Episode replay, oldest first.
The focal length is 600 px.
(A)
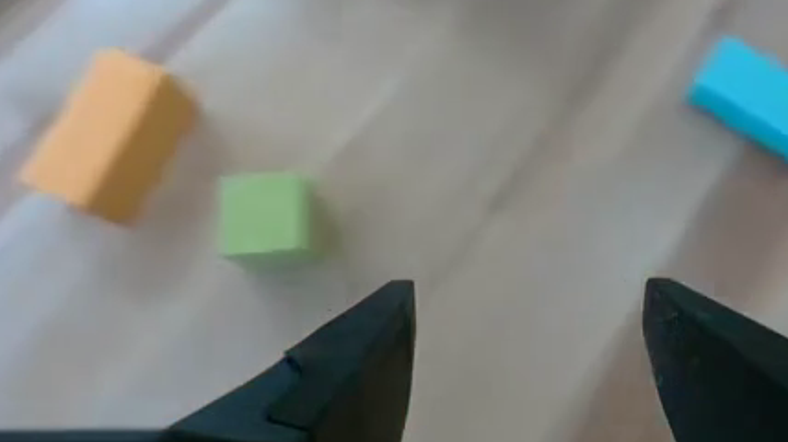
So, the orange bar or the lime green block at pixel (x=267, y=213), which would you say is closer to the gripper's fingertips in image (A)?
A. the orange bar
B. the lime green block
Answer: B
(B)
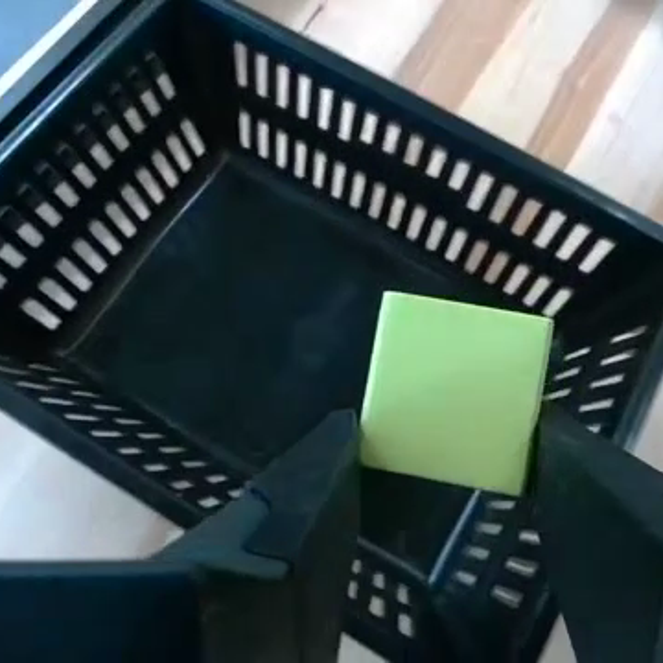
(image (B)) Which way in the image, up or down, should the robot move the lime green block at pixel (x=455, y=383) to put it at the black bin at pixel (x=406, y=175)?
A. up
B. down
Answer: A
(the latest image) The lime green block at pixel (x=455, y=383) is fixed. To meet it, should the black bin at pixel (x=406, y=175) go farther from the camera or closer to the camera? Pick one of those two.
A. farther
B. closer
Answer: B
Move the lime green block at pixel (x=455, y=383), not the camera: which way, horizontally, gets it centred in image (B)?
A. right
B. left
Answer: B
